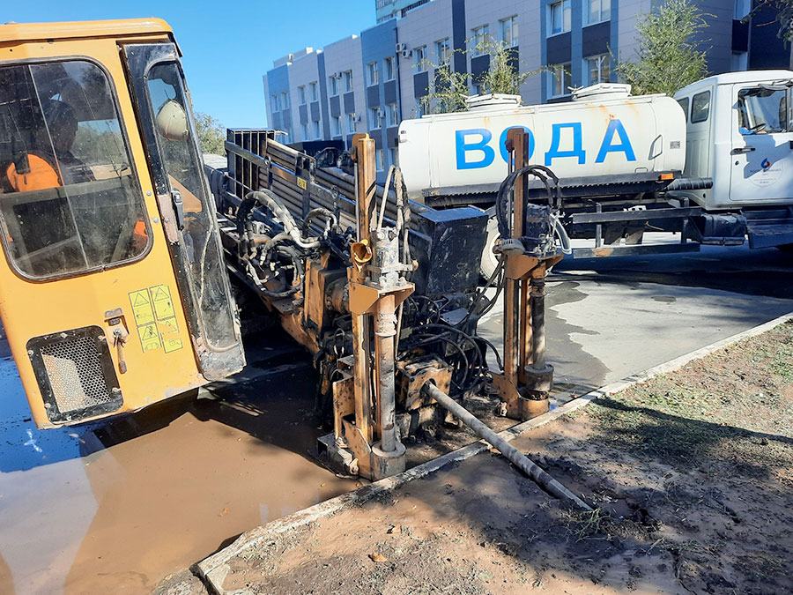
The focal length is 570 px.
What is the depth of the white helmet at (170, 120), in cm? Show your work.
Endpoints: (172, 99), (172, 140)
Real span ≈ 25.2 cm
Span in pixels = 140 - 99 = 41 px
Distance = focal length × real span / span in pixels = 570 × 25.2 / 41 = 350.3 cm
